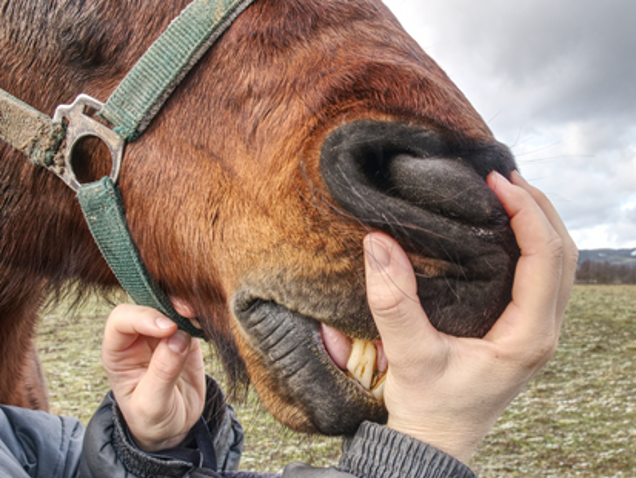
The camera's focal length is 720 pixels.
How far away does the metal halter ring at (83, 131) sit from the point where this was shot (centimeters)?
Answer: 45
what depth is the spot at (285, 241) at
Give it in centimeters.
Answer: 40
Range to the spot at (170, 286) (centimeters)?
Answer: 47
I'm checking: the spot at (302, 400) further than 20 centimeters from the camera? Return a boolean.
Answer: True
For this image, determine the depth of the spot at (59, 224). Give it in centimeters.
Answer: 49
